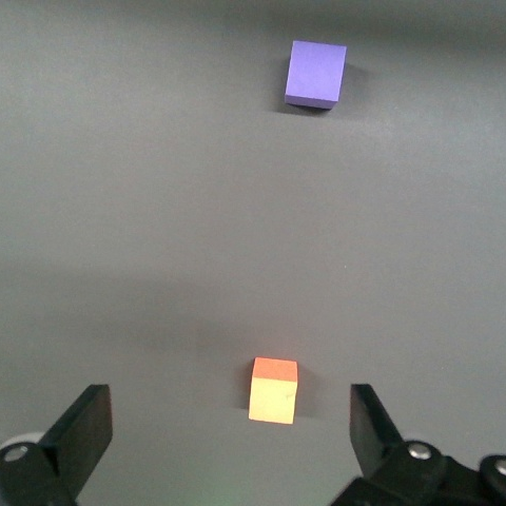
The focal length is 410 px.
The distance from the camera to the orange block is 21 inches.
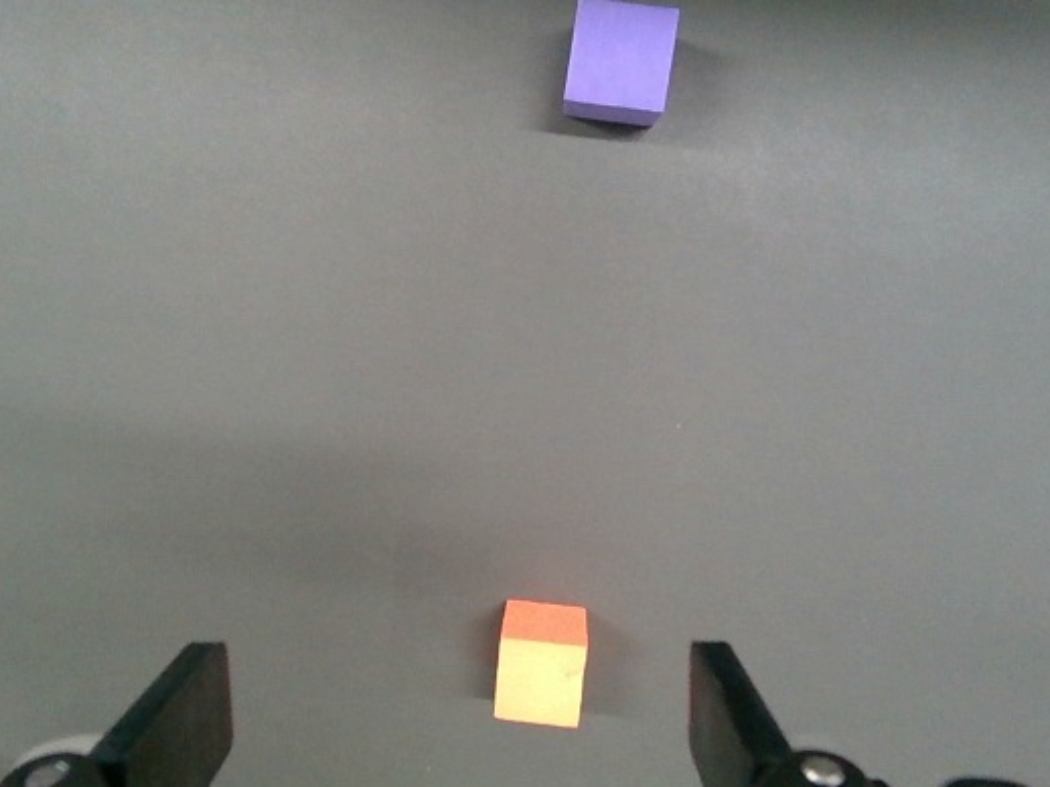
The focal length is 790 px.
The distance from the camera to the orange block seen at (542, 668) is 22 inches.
